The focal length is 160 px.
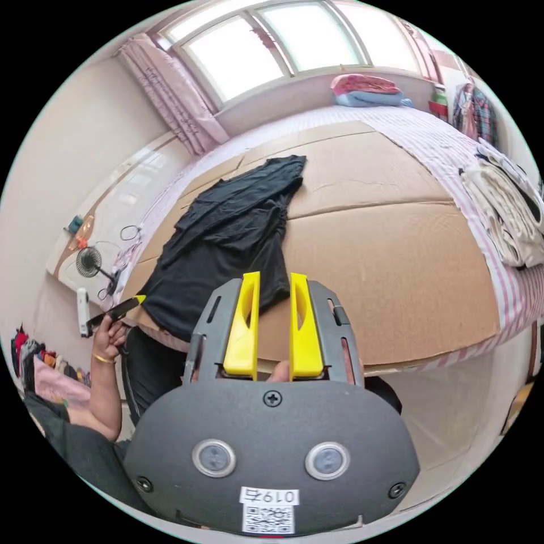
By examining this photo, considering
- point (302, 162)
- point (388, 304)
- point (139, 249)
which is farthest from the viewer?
point (139, 249)

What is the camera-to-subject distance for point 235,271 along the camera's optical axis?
38.8 cm

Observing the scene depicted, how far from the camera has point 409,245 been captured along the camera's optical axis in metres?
0.24

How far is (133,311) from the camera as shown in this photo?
54.9 centimetres

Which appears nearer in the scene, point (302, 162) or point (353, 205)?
point (353, 205)

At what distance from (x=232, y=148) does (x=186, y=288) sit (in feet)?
5.65

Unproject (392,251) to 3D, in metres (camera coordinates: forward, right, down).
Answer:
(0.248, 0.232, -0.049)

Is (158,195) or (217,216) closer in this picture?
(217,216)

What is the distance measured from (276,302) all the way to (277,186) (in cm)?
41.2

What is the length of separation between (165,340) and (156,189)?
2.04m

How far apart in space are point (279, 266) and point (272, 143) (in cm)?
106.5

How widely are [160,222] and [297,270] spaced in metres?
1.22

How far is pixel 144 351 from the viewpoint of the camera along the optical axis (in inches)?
20.07

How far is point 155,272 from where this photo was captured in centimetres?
57.3

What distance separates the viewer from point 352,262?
27.8 cm

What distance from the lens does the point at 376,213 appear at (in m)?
0.30

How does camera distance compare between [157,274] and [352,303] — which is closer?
[352,303]

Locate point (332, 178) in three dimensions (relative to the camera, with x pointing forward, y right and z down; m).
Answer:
(0.426, 0.196, -0.312)

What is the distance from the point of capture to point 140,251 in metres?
0.94

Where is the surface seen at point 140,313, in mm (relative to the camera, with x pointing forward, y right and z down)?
(515, -531, 147)

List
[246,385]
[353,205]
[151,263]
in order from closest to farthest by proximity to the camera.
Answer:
[246,385] < [353,205] < [151,263]

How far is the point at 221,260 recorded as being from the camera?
1.425ft

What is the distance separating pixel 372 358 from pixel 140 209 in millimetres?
2241
